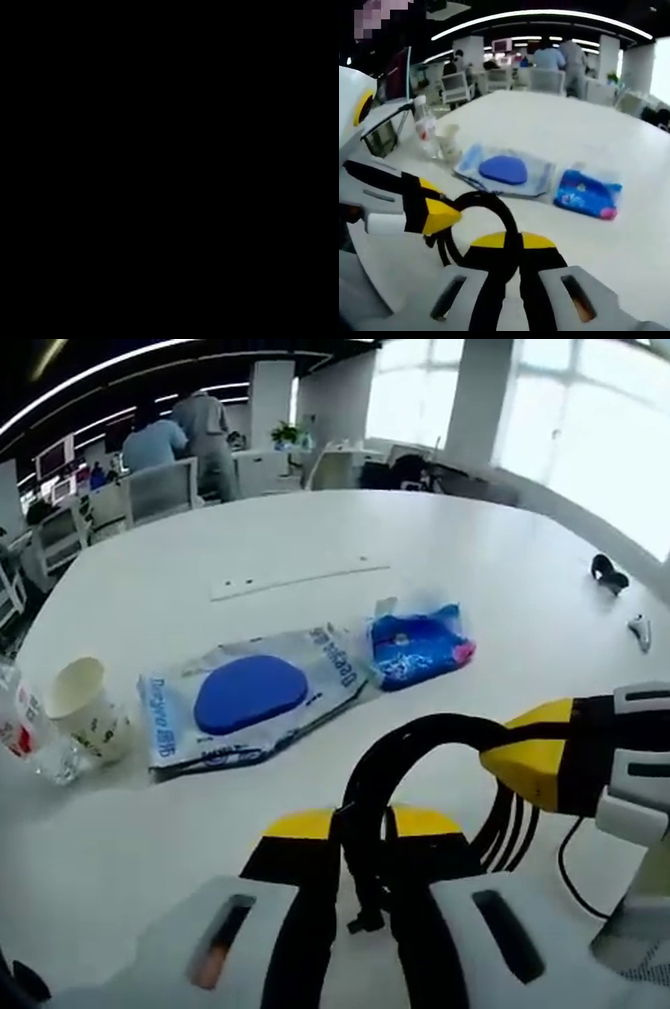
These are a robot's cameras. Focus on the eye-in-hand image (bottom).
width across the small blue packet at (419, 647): 7.5 centimeters
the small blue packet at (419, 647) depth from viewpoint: 32.1 centimeters
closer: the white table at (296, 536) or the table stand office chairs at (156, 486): the white table
